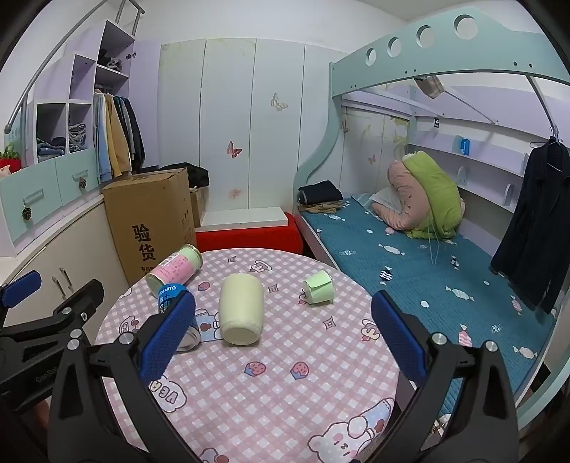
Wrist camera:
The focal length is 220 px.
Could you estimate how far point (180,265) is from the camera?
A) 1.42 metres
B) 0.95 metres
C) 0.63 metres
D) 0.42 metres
D
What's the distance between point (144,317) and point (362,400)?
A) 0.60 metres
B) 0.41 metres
B
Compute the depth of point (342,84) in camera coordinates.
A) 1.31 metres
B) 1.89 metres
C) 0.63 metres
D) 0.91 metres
A
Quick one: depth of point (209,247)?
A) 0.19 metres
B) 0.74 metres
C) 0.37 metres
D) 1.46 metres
D
